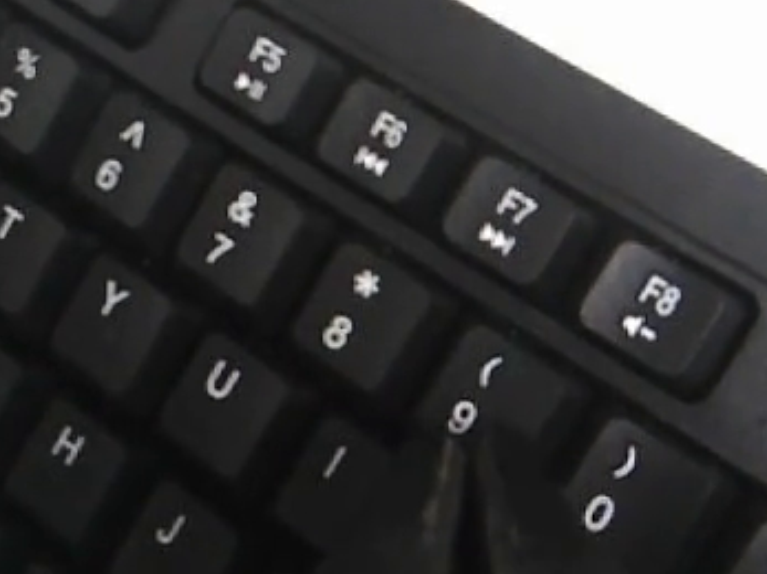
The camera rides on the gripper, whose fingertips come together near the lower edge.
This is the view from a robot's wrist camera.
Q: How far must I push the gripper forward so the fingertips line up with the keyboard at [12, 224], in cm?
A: 3.9
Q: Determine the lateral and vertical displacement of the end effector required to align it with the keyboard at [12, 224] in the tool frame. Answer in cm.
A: 6.0 left, 2.7 up
